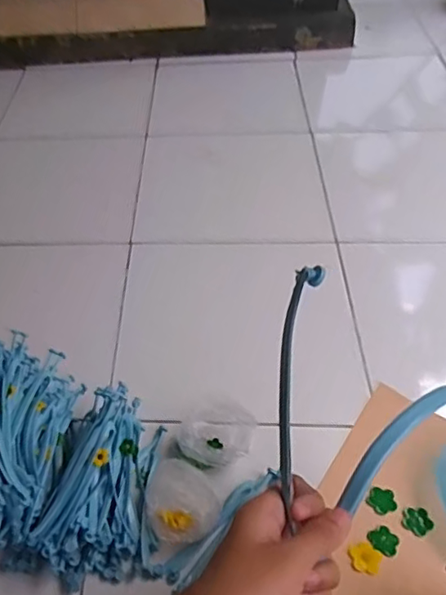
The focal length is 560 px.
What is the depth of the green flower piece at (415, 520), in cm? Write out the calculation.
Opposite edges: (401, 522), (434, 522)
True span ≈ 2.8 cm
Span in pixels = 434 − 401 = 33 px
Distance from the camera = focal length × true span / span in pixels = 560 × 2.8 / 33 = 47.5 cm
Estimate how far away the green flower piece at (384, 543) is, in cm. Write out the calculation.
Opposite edges: (369, 530), (395, 554)
True span ≈ 2.9 cm
Span in pixels = √((395 − 369)² + (554 − 530)²) = 35 px
Distance from the camera = focal length × true span / span in pixels = 560 × 2.9 / 35 = 46.4 cm
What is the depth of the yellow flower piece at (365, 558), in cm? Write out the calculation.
Opposite edges: (348, 556), (384, 556)
True span ≈ 2.9 cm
Span in pixels = 384 − 348 = 36 px
Distance from the camera = focal length × true span / span in pixels = 560 × 2.9 / 36 = 45.1 cm
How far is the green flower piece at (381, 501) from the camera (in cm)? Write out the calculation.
Opposite edges: (365, 502), (396, 502)
True span ≈ 2.7 cm
Span in pixels = 396 − 365 = 31 px
Distance from the camera = focal length × true span / span in pixels = 560 × 2.7 / 31 = 48.8 cm
